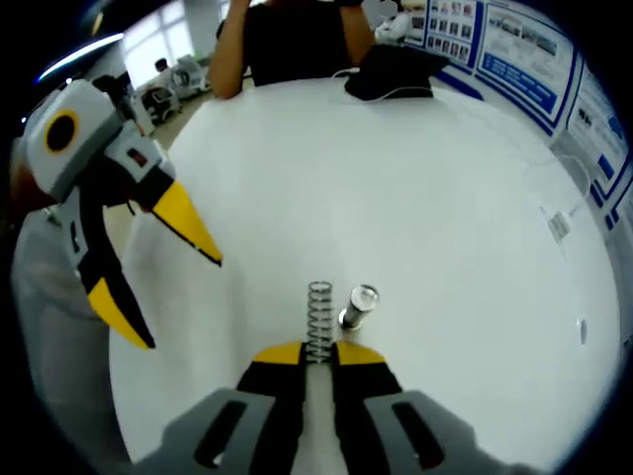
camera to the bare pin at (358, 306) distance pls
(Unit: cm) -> 8.0 centimetres
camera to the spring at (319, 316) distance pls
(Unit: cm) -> 12.8 centimetres
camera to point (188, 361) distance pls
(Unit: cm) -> 11.4 centimetres
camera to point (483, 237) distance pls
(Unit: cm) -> 15.9 centimetres
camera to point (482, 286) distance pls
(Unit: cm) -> 13.5 centimetres
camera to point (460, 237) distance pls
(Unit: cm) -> 15.9 centimetres
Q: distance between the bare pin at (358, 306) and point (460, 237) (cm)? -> 14.1 centimetres
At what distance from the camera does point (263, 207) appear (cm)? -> 18.2 centimetres
